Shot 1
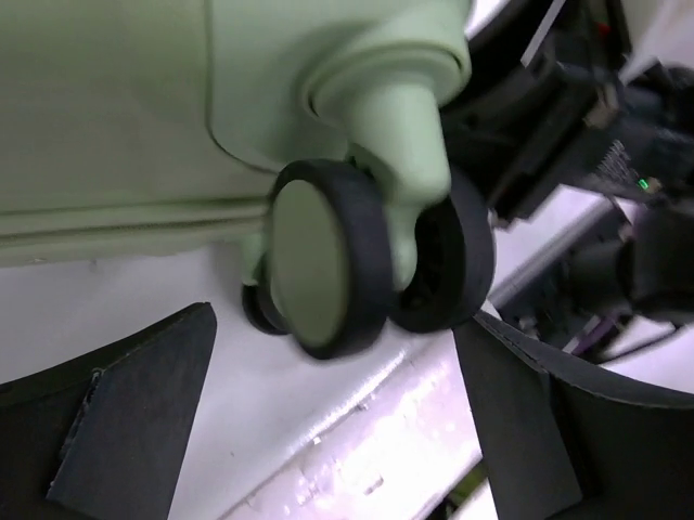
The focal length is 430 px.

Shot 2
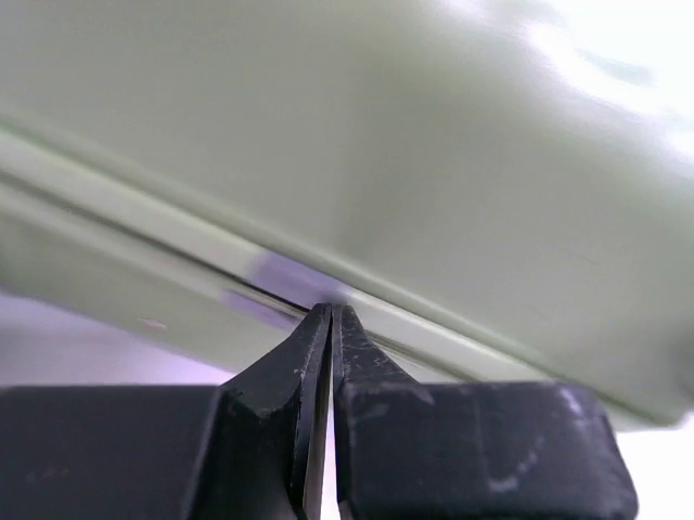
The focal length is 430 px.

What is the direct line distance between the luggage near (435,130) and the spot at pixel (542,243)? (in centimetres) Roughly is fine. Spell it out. five centimetres
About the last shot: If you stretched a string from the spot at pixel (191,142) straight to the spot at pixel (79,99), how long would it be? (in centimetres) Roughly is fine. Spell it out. three centimetres
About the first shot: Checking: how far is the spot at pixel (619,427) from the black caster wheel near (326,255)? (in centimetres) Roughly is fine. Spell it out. six centimetres
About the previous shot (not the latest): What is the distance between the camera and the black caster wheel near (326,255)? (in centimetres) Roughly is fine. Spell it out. ten centimetres
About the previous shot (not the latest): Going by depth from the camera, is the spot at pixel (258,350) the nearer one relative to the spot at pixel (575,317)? yes
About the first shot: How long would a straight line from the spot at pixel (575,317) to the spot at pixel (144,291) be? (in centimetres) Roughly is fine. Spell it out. thirty-six centimetres
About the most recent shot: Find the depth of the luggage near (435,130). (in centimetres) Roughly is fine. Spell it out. twelve centimetres
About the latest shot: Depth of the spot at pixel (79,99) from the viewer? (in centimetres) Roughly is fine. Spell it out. twelve centimetres
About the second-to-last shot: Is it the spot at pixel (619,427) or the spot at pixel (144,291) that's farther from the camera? the spot at pixel (144,291)
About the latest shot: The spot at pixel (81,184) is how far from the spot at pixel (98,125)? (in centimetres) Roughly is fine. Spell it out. two centimetres
